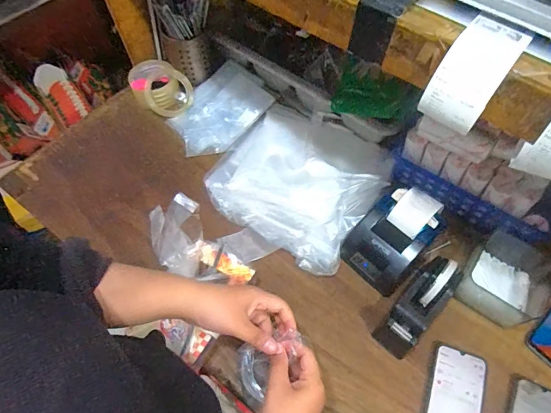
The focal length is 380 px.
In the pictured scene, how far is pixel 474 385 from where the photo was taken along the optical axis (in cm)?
55.4

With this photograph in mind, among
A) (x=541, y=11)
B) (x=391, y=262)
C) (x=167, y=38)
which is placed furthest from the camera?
(x=167, y=38)

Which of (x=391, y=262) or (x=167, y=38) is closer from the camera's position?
(x=391, y=262)

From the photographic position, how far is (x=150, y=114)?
0.824 m

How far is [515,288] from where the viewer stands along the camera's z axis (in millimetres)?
614

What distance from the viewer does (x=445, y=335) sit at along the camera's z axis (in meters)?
0.599

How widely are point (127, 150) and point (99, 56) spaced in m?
0.891

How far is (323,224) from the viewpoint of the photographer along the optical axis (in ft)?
2.191

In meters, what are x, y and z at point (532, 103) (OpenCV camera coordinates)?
(0.241, -0.096, 0.342)

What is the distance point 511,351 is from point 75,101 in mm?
1446

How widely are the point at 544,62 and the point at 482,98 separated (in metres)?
0.063

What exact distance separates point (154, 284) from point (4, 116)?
1361 millimetres

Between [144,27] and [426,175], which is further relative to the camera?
[144,27]

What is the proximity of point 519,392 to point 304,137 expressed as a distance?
1.885 ft

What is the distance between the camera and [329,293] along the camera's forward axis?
643 mm

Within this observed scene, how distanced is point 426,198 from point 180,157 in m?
0.479

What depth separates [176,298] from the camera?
43.1cm

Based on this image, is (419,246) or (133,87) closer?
(419,246)

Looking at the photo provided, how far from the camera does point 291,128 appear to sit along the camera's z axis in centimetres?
80.5

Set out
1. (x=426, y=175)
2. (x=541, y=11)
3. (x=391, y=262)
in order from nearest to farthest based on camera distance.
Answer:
(x=541, y=11)
(x=391, y=262)
(x=426, y=175)

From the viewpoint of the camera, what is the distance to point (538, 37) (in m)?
0.352

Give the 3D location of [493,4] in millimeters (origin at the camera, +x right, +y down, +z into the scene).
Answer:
(218, -202, 367)

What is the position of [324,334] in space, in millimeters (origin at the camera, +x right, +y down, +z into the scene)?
(81, 208, 615)
